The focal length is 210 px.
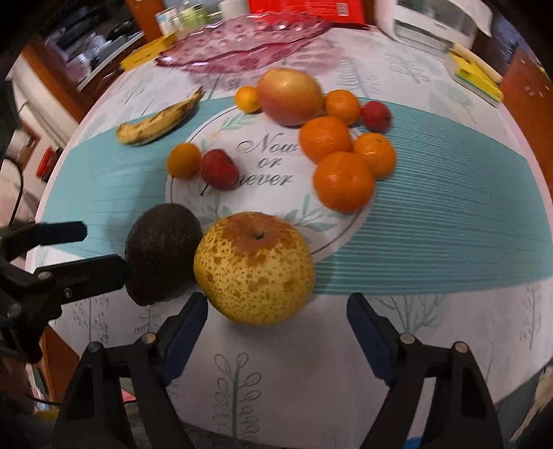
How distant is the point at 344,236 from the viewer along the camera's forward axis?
15.5 centimetres

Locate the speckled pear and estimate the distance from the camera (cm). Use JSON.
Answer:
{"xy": [254, 267], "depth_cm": 9.6}

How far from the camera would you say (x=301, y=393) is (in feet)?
0.402

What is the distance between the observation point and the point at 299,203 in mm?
167

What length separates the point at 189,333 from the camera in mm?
87

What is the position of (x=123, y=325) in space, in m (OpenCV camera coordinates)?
(-0.148, 0.085, 0.150)

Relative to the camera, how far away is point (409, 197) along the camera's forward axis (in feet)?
0.524

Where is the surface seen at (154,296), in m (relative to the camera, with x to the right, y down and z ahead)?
(-0.087, 0.042, 0.127)

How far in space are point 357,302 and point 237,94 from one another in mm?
227

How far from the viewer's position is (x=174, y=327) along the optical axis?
0.257 ft

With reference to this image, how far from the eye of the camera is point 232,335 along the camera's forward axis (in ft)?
0.464

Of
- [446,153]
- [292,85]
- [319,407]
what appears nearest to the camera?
[319,407]

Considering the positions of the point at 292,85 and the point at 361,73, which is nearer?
the point at 292,85

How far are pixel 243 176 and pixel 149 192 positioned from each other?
0.346 feet

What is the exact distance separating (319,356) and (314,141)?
0.160 meters

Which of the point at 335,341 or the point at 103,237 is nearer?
the point at 335,341

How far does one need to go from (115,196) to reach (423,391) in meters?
0.375

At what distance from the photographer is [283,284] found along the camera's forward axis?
9.8cm
